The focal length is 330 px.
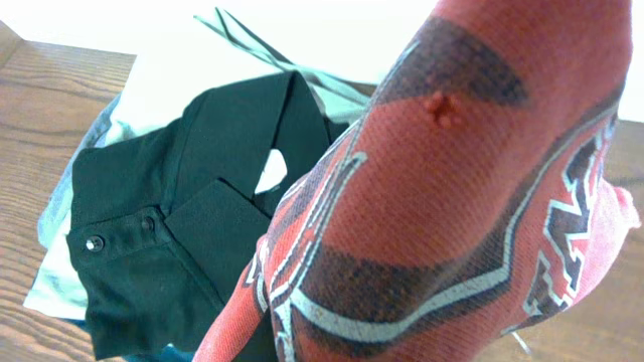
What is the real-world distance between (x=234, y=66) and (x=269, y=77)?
7.0 cm

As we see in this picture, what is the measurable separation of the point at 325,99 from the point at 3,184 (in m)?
0.40

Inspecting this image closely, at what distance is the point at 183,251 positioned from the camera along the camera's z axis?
0.23m

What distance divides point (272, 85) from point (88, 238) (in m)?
0.17

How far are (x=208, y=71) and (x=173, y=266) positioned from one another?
177 mm

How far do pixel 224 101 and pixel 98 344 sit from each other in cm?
19.2

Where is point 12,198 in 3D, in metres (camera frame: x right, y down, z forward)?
(-0.358, 0.019, 0.370)

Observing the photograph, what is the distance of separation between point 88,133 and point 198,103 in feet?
0.74

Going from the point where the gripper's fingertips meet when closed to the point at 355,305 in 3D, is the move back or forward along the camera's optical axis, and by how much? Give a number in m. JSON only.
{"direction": "back", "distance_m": 0.038}

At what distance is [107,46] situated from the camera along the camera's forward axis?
441 mm

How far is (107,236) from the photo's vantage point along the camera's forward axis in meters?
0.23

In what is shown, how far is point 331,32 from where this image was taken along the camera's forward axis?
0.32 metres

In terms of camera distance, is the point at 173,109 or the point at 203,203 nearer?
the point at 203,203

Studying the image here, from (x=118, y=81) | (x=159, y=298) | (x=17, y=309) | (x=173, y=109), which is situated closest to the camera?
(x=159, y=298)

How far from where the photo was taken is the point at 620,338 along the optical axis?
0.882 feet

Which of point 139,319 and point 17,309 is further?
point 17,309

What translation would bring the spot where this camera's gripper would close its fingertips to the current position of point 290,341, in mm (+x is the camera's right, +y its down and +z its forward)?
(-5, -4, -35)

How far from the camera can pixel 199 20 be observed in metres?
0.32

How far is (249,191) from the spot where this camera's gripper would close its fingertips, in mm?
166

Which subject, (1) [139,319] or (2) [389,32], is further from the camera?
(2) [389,32]

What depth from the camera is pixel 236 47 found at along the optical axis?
31.2cm

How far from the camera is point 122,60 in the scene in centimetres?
43.8

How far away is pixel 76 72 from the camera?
437 mm

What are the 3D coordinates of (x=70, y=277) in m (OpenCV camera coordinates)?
(-0.206, 0.077, 0.262)

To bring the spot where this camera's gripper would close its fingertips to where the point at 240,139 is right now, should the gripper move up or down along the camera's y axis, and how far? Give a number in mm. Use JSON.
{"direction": "up", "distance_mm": 66}

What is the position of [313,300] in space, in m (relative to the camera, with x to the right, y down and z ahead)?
(-0.002, 0.021, 0.059)

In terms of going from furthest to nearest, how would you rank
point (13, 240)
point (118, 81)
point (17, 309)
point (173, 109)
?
1. point (118, 81)
2. point (13, 240)
3. point (17, 309)
4. point (173, 109)
